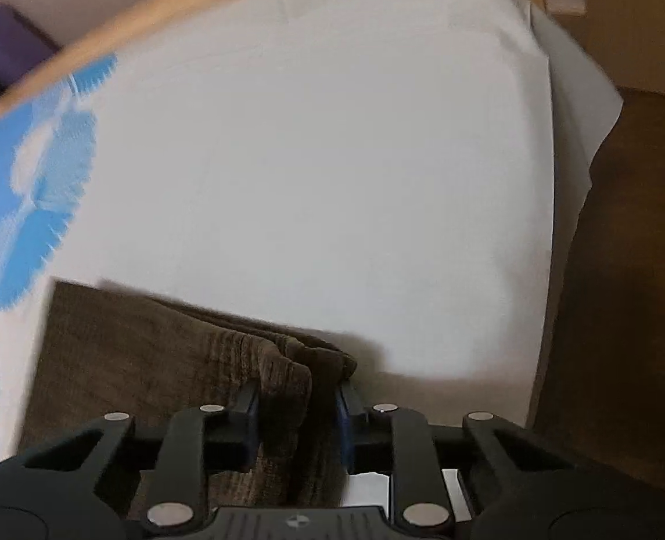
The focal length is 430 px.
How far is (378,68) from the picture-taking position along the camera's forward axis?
0.818 ft

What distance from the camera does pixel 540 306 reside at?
0.543 ft

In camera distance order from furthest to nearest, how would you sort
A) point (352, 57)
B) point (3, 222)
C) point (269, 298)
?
point (3, 222) → point (352, 57) → point (269, 298)

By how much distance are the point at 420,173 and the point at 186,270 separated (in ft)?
0.493

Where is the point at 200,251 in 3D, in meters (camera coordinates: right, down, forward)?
(-0.081, -0.012, 0.258)

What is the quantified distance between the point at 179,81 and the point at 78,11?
33.27 inches

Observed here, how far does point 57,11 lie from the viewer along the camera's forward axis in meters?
0.822

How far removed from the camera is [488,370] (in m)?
0.164

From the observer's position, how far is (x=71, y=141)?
1.421ft

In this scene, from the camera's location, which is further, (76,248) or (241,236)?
(76,248)

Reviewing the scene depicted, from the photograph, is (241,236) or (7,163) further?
(7,163)

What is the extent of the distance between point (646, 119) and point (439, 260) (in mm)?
724

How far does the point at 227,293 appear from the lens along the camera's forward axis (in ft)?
0.776

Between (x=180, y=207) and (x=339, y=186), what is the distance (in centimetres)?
12.1

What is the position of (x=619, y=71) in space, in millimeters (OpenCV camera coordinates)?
(544, -375, 623)

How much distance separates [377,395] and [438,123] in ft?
0.462

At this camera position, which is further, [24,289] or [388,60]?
[24,289]

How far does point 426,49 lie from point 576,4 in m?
0.581

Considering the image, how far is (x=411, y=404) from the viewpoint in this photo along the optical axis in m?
0.172

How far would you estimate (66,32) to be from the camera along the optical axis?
2.948ft

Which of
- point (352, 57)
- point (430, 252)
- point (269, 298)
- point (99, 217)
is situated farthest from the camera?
point (99, 217)

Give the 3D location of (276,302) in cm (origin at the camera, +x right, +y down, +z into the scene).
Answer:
(-2.8, 1.6, 22.0)

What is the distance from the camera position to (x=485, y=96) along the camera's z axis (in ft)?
0.693
